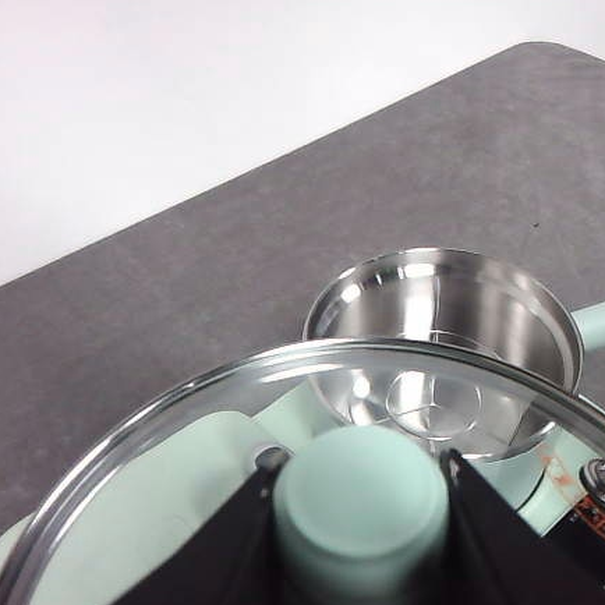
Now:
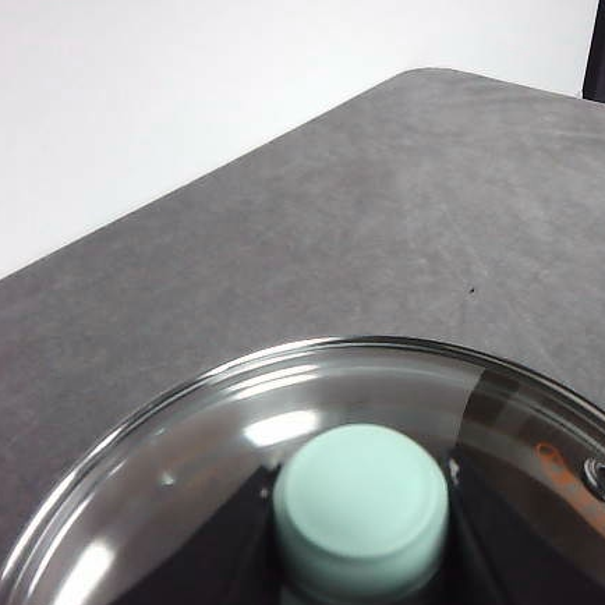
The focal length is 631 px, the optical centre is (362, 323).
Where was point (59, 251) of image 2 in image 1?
[258, 167]
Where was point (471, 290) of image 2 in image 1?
[535, 225]
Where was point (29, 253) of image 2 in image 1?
[242, 166]
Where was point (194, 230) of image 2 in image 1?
[348, 162]
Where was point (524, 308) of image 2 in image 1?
[570, 241]
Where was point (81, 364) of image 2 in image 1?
[278, 241]
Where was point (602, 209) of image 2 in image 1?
out of view
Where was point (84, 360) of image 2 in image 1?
[279, 239]
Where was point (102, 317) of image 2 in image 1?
[289, 214]
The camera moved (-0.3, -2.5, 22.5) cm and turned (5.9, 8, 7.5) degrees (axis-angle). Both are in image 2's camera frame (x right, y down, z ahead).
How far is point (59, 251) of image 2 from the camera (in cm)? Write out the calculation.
Match in image 1: (258, 167)
Lens distortion: small
Corrected for the turn = (258, 167) rotated by (-5.9, -8, -7.5) degrees = (152, 251)
Shift in x = 152 − 59 = 93 px
Pixels from centre = 152 − 362 = -210 px
Depth = (focal length × move right − pixels from centre × move ahead) / shift = (631 × (-0.3) − (-210) × 22.5) / 93 = (-189.3 − (-4725)) / 93 = 4535.7 / 93 = 48.8 cm
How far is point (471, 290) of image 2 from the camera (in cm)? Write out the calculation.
Match in image 1: (535, 225)
Lens distortion: small
Corrected for the turn = (535, 225) rotated by (-5.9, -8, -7.5) degrees = (432, 277)
Shift in x = 432 − 471 = -39 px
Pixels from centre = 432 − 362 = 70 px
Depth = (focal length × move right − pixels from centre × move ahead) / shift = (631 × (-0.3) − 70 × 22.5) / (-39) = (-189.3 − 1575) / (-39) = -1764.3 / (-39) = 45.2 cm
